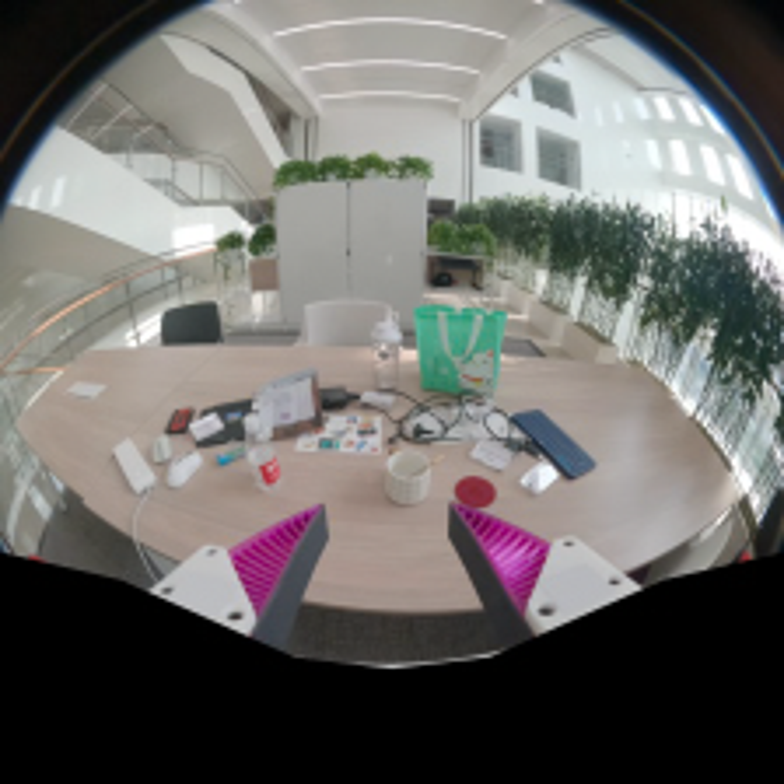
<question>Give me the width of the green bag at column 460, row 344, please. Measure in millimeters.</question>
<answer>It's about 238 mm across.</answer>
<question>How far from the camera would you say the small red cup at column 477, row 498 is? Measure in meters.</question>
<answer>0.589 m.</answer>
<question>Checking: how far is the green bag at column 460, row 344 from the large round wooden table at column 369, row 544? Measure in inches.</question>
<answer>It's about 23.2 in.</answer>
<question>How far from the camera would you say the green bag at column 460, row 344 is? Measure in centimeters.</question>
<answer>Somewhere near 85.5 cm.</answer>
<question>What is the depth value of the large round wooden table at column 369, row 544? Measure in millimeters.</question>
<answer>Roughly 498 mm.</answer>
